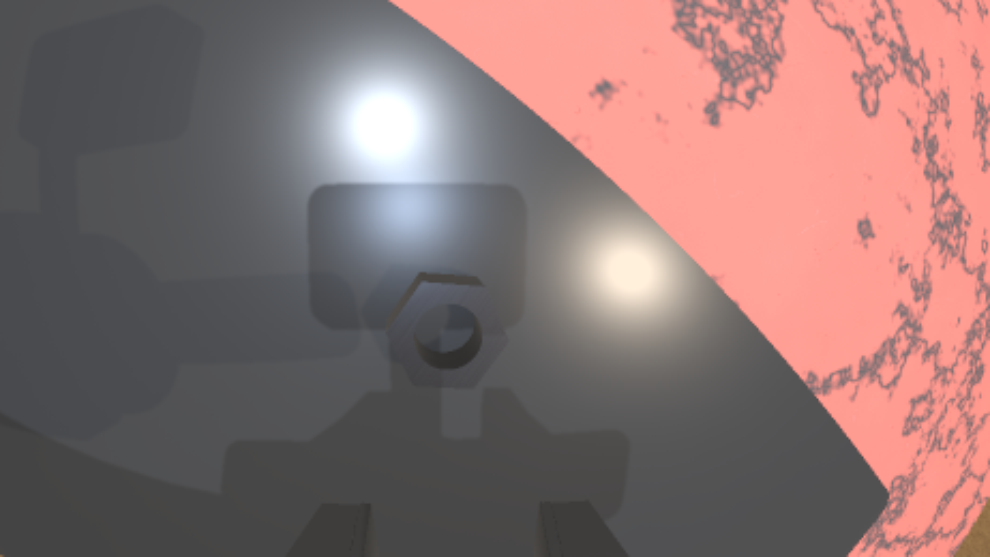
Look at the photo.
Need the left-right offset of the spot at pixel (954, 440) wrt the fingertips. Use m. Use signs: + is right.
Answer:
0.329
Need the left-right offset of the spot at pixel (463, 271) wrt the fingertips. Use m. Count right as positive.
Answer:
0.003
Give me the range from the camera to the spot at pixel (954, 440). Use m.
Answer:
0.230
Along the tool's pointing axis, how far past the tip is the spot at pixel (463, 271)? Use m.
Answer:
0.096
